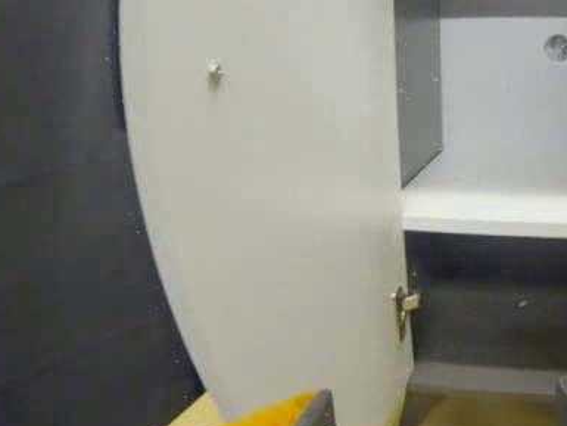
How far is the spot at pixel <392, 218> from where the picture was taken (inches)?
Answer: around 14.5 in
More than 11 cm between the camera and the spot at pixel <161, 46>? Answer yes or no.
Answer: yes
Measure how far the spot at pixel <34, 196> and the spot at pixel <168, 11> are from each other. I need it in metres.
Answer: around 0.859 m
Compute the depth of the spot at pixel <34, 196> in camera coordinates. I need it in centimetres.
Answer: around 86.6 cm
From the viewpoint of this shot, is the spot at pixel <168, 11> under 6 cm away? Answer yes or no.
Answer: no
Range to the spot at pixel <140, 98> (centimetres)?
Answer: around 15.1 cm
